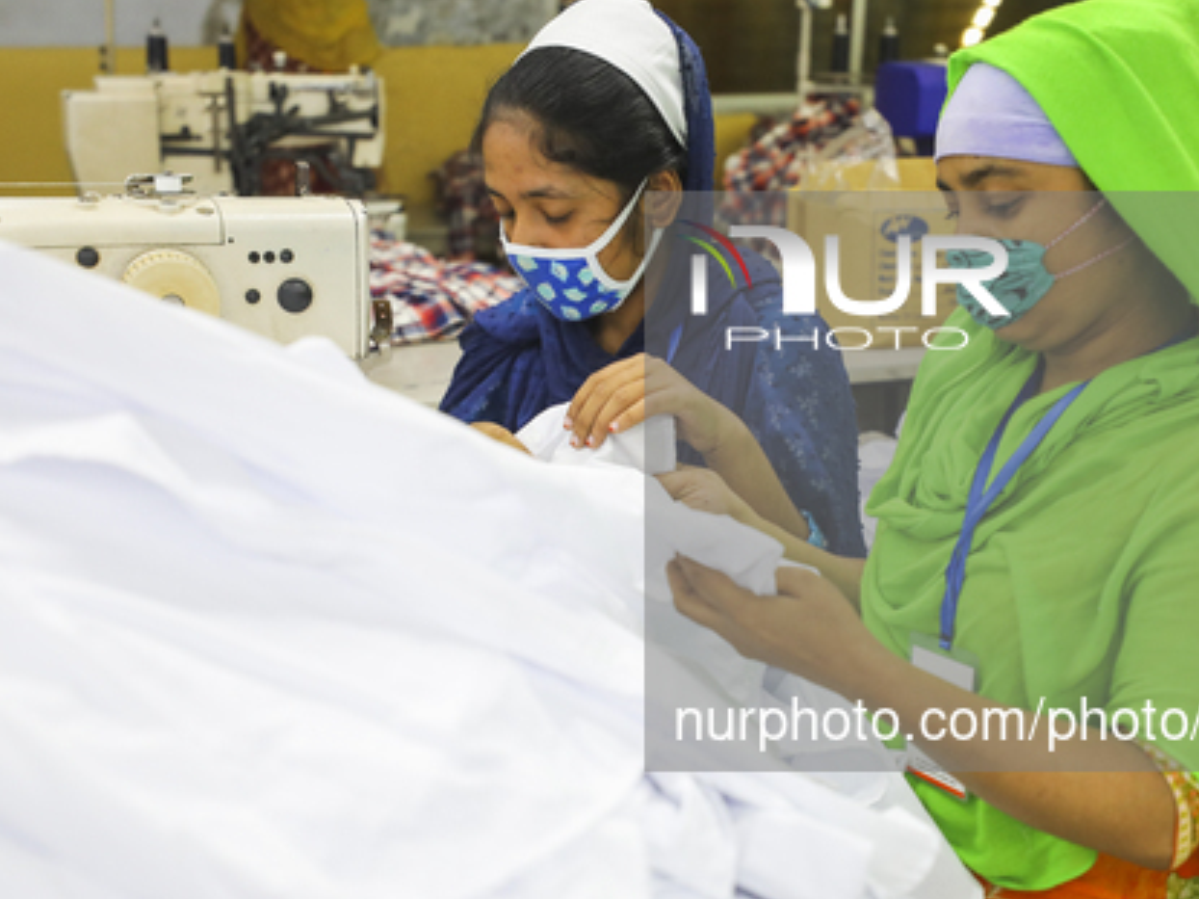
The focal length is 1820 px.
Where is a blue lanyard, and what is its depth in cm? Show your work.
Pixel: (1001, 481)
Edge pixels: (937, 640), (1185, 328)
Size in the image = √((1185 - 937)² + (640 - 328)²) = 399 px
Physical size ≈ 28.9 cm
Distance from the camera = focal length · physical size / size in the image = 1820 · 28.9 / 399 = 131.8 cm
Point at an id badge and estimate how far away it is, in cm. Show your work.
Pixel: (949, 674)
Edge pixels: (937, 787), (940, 646)
Size in the image = √((940 - 937)² + (787 - 646)²) = 141 px
Physical size ≈ 10.3 cm
Distance from the camera = focal length · physical size / size in the image = 1820 · 10.3 / 141 = 133.0 cm
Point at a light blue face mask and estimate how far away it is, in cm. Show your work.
Pixel: (1021, 276)
Edge pixels: (960, 304), (1128, 238)
Size in the image = √((1128 - 960)² + (304 - 238)²) = 180 px
Physical size ≈ 12.7 cm
Distance from the camera = focal length · physical size / size in the image = 1820 · 12.7 / 180 = 128.4 cm
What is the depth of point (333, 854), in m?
0.99
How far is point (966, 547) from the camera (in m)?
1.32
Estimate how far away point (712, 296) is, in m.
1.73
